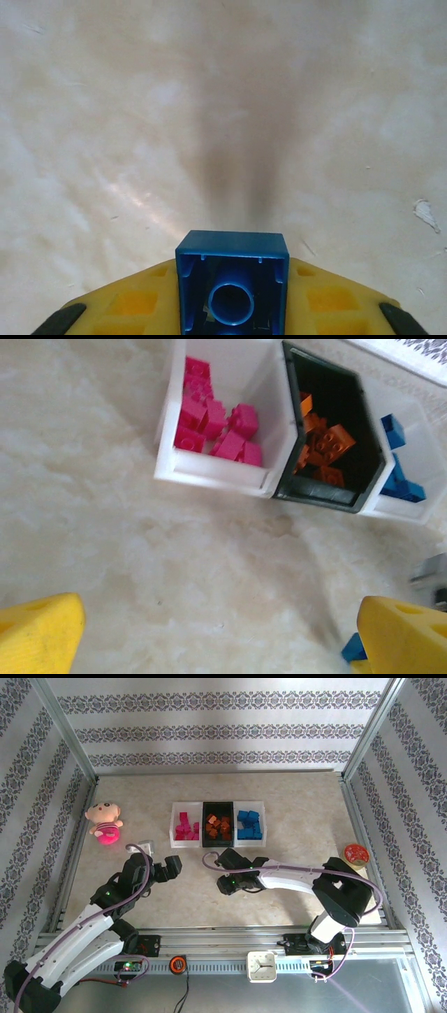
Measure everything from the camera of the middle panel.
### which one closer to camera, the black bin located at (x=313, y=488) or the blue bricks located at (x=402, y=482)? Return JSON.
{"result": "black bin"}

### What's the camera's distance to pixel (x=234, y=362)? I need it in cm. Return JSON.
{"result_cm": 32.7}

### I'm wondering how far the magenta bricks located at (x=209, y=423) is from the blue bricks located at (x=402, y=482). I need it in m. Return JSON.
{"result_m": 0.270}

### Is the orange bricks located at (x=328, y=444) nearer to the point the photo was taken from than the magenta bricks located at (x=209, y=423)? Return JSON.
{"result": false}

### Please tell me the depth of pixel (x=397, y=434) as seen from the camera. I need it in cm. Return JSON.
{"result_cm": 36.9}

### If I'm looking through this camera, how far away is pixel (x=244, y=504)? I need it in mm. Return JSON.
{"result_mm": 301}

